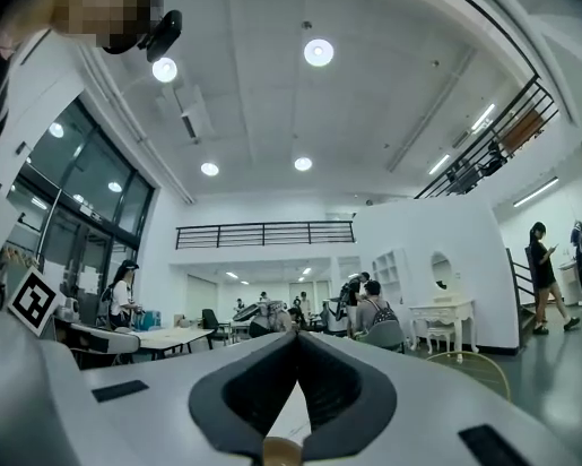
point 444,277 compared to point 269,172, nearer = Point 444,277.
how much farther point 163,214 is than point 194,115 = 1.23 metres.
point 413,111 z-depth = 3.67 metres.
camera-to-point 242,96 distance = 3.58 metres.
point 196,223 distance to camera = 5.44 metres.
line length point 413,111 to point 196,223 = 7.51 metres.
